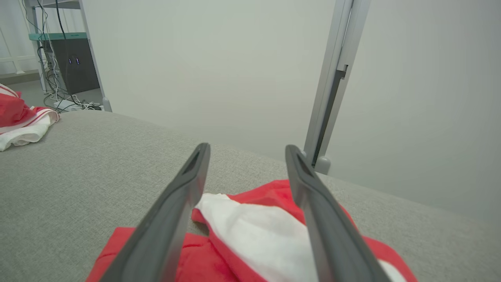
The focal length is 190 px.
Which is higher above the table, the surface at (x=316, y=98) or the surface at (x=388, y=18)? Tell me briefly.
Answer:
The one that's higher is the surface at (x=388, y=18).
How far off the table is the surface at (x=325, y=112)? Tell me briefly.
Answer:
Measured up from the table, the surface at (x=325, y=112) is at 3.0 centimeters.
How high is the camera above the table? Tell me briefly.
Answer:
The camera is 16.8 centimeters above the table.
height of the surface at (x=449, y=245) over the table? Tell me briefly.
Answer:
The surface at (x=449, y=245) is 0.0 centimeters above the table.
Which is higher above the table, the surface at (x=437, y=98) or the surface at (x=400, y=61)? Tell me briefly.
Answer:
The one that's higher is the surface at (x=400, y=61).
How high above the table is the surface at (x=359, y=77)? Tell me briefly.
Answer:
The surface at (x=359, y=77) is 13.1 centimeters above the table.
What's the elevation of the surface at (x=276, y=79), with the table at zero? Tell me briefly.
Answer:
Relative to the table, the height of the surface at (x=276, y=79) is 9.8 centimeters.
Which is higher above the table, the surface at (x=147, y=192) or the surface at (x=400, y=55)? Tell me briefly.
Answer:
The one that's higher is the surface at (x=400, y=55).
